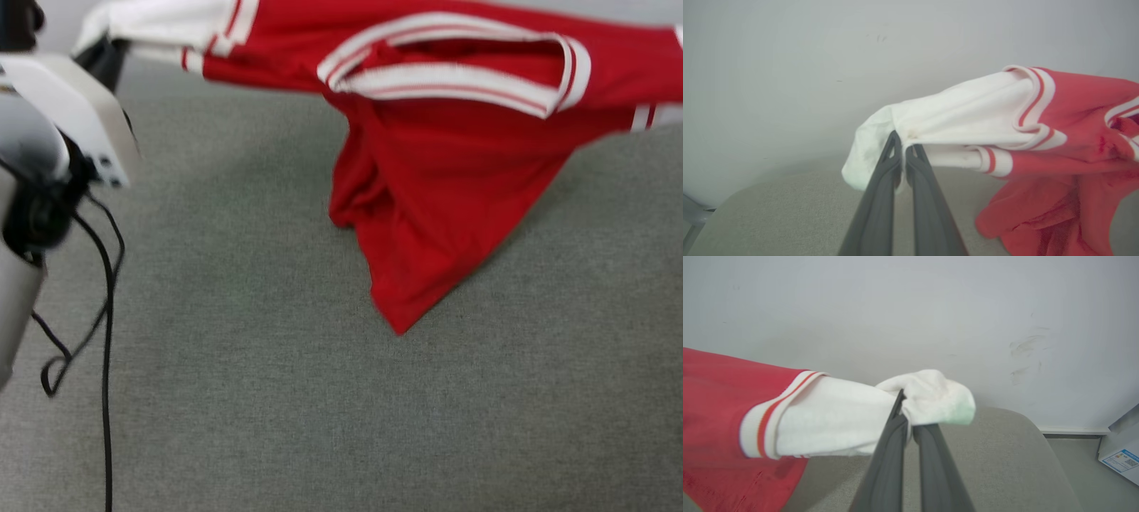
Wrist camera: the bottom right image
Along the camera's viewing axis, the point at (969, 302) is sixteen inches out.
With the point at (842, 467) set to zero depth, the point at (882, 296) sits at three inches.
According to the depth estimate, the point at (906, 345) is nineteen inches from the camera.
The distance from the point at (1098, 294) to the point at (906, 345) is eighteen inches.
